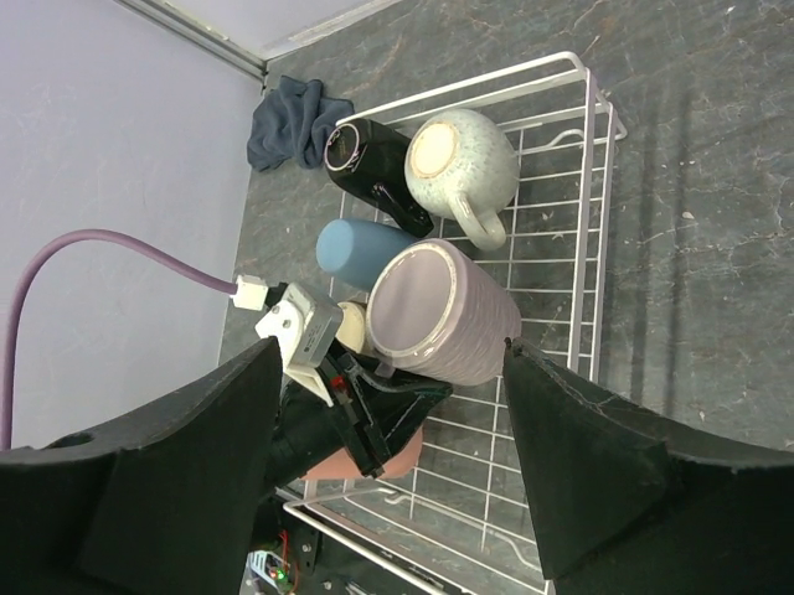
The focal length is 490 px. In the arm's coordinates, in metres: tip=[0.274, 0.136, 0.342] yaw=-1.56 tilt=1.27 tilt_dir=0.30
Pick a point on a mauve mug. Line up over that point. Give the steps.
Mauve mug: at (442, 319)
Going straight down, the gripper lands at: (662, 400)
Offset right in the picture ≈ -0.089 m
Offset up in the picture ≈ 0.050 m
Picture right, in the arm's axes = (cos(yaw), sin(yaw)) = (cos(-1.56), sin(-1.56)) = (0.011, -1.000)
Picture up, in the arm's axes = (-sin(yaw), cos(yaw)) = (1.000, 0.011)
Move = offset right × picture right + offset up × picture up = -0.089 × (0.011, -1.000) + 0.050 × (1.000, 0.011) = (0.049, 0.090) m
New position = tip + move = (0.274, 0.136) + (0.049, 0.090) = (0.323, 0.226) m
Length of the move = √(0.049² + 0.090²) = 0.102 m
Already lined up (within 0.02 m)? 0.102 ≥ 0.02, so no
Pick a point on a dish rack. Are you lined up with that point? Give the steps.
Dish rack: at (453, 523)
Going straight down, the gripper lands at: (662, 400)
Offset right in the picture ≈ -0.212 m
Offset up in the picture ≈ -0.117 m
Picture right, in the arm's axes = (cos(yaw), sin(yaw)) = (cos(-1.56), sin(-1.56)) = (0.011, -1.000)
Picture up, in the arm's axes = (-sin(yaw), cos(yaw)) = (1.000, 0.011)
Move = offset right × picture right + offset up × picture up = -0.212 × (0.011, -1.000) + (-0.117) × (1.000, 0.011) = (-0.119, 0.211) m
New position = tip + move = (0.274, 0.136) + (-0.119, 0.211) = (0.155, 0.347) m
Length of the move = √((-0.119)² + 0.211²) = 0.242 m
Lined up (within 0.02 m)? 0.242 ≥ 0.02, so no
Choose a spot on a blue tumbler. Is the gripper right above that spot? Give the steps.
Blue tumbler: at (356, 248)
Going straight down, the gripper lands at: (662, 400)
Offset right in the picture ≈ -0.202 m
Offset up in the picture ≈ 0.137 m
Picture right, in the arm's axes = (cos(yaw), sin(yaw)) = (cos(-1.56), sin(-1.56)) = (0.011, -1.000)
Picture up, in the arm's axes = (-sin(yaw), cos(yaw)) = (1.000, 0.011)
Move = offset right × picture right + offset up × picture up = -0.202 × (0.011, -1.000) + 0.137 × (1.000, 0.011) = (0.135, 0.204) m
New position = tip + move = (0.274, 0.136) + (0.135, 0.204) = (0.409, 0.340) m
Length of the move = √(0.135² + 0.204²) = 0.245 m
Lined up (within 0.02 m)? 0.245 ≥ 0.02, so no
